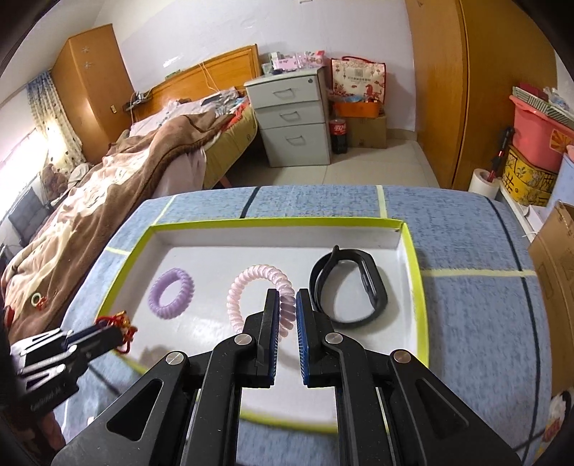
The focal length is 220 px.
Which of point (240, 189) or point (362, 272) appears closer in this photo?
point (362, 272)

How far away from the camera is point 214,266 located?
0.21m

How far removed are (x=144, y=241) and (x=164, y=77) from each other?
206.7 cm

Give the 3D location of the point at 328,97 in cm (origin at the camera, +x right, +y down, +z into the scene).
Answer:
(26.4, -87.9, 112.7)

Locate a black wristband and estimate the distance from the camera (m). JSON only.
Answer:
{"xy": [353, 287], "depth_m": 0.163}

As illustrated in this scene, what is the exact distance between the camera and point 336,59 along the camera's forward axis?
97.5 cm

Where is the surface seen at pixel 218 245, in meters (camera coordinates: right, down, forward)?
(-0.070, 0.004, 0.224)

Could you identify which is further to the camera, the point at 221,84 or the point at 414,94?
the point at 221,84

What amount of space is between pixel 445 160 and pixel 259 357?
43.74 inches

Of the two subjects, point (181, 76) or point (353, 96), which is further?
point (181, 76)

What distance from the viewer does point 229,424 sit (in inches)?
1.50

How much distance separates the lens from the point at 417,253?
0.17m

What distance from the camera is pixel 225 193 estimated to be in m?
0.29

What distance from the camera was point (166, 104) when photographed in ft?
4.80

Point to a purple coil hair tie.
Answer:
[172, 294]

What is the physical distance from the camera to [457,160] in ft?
2.16

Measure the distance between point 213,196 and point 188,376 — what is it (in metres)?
0.27

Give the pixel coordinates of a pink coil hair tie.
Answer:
(258, 292)

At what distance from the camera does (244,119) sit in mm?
1041

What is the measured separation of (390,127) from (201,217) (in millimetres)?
1571

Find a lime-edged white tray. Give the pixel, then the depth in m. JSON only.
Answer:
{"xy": [418, 287], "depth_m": 0.121}
